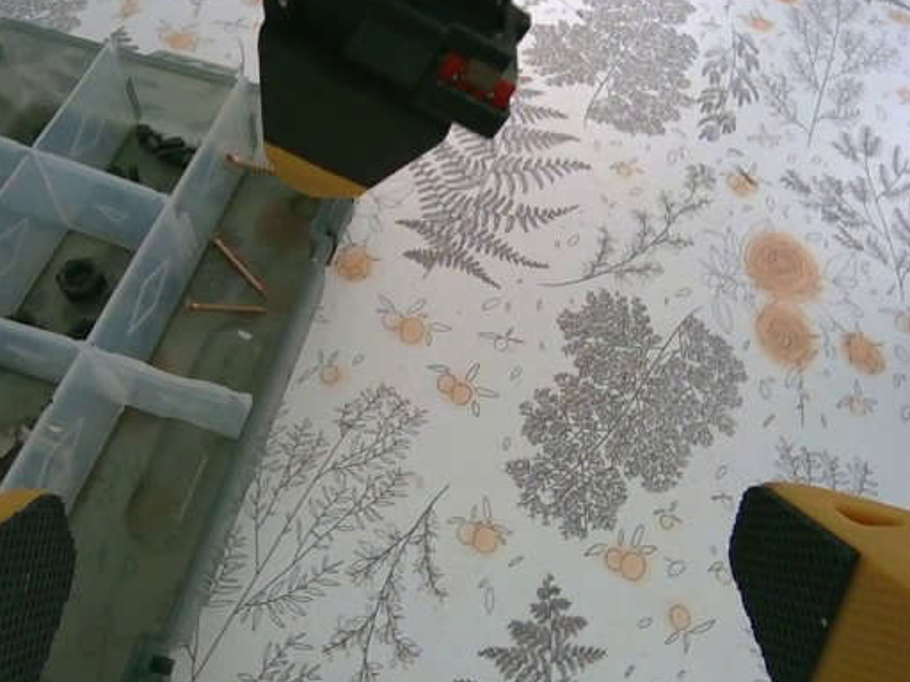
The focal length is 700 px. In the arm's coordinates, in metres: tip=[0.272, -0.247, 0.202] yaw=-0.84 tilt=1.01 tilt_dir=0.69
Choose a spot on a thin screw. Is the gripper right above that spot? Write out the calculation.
Thin screw: at (226, 251)
Going straight down, the gripper lands at: (368, 636)
Error right in the picture ≈ -0.069 m
Error up in the picture ≈ 0.161 m
Picture right, in the arm's axes = (cos(yaw), sin(yaw)) = (cos(-0.84), sin(-0.84)) = (0.667, -0.745)
Picture up, in the arm's axes = (-sin(yaw), cos(yaw)) = (0.745, 0.667)
Move = error right × picture right + error up × picture up = -0.069 × (0.667, -0.745) + 0.161 × (0.745, 0.667) = (0.074, 0.159) m
Target = tip + move = (0.272, -0.247) + (0.074, 0.159) = (0.346, -0.088) m
Length of the move = √(0.074² + 0.159²) = 0.175 m
Lined up (within 0.02 m)? 0.175 ≥ 0.02, so no
